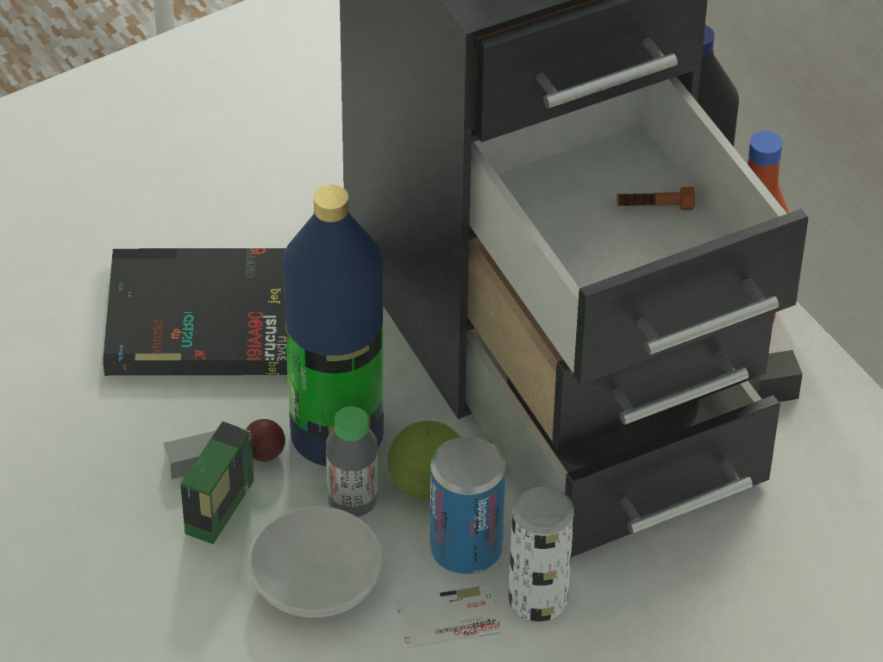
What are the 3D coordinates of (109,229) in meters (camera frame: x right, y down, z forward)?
(-0.333, -0.102, 2.912)

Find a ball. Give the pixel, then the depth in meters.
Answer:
(266,440), 2.681 meters

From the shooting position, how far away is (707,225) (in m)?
2.574

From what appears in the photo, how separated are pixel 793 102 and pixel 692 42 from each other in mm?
580

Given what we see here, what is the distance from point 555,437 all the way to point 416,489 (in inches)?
6.46

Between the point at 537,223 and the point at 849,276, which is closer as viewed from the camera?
the point at 537,223

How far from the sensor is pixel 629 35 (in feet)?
8.088

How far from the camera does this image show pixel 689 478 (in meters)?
2.625

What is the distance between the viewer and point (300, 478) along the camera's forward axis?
8.843ft

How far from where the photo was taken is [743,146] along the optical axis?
3.199 metres

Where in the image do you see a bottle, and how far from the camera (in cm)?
[332,323], 256.0 cm

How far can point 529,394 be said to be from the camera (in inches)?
101.42

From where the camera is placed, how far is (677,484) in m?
2.622

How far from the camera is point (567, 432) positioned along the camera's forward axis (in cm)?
253.7

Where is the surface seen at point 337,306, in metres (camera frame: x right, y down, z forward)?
(-0.091, -0.022, 2.544)

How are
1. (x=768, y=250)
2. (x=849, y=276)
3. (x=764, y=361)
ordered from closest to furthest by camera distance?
(x=768, y=250)
(x=764, y=361)
(x=849, y=276)

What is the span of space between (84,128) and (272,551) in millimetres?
606

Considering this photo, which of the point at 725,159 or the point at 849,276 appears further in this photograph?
the point at 849,276
